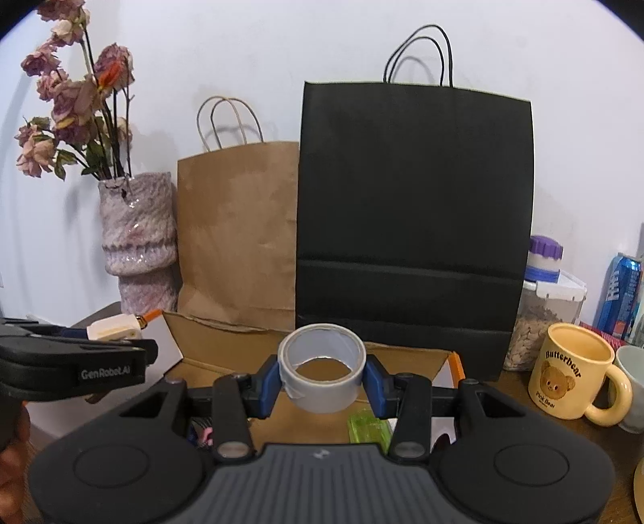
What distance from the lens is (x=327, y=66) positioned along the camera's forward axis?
339 millimetres

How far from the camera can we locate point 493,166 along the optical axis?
0.25 meters

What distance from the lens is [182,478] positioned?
0.04 meters

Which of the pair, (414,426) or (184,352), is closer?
(414,426)

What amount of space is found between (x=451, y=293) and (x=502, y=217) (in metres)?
0.10

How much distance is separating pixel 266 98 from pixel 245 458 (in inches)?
18.01

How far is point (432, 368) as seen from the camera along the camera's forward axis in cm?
25.9

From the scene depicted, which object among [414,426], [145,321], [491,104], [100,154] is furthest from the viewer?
[100,154]

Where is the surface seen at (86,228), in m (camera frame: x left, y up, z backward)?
(0.558, 0.148, -0.527)

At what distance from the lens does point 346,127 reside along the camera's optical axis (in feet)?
0.90

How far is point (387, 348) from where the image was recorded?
26.4 centimetres

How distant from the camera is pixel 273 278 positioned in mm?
378

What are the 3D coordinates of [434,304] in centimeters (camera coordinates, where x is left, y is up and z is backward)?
(-11.9, -1.4, -30.8)

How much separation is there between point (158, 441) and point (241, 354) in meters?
0.27

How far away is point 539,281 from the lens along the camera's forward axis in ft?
0.90

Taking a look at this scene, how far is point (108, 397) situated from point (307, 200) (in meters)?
0.29

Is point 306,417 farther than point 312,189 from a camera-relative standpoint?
No

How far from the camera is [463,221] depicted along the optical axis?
27.4cm

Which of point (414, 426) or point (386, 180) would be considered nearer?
point (414, 426)

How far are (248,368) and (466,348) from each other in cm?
24.8

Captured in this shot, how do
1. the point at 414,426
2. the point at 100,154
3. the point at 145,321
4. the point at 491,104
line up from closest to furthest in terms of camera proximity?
the point at 414,426 < the point at 491,104 < the point at 145,321 < the point at 100,154

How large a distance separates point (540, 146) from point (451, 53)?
185mm

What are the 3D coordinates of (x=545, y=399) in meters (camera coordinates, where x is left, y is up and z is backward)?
(-0.243, -0.119, -0.246)
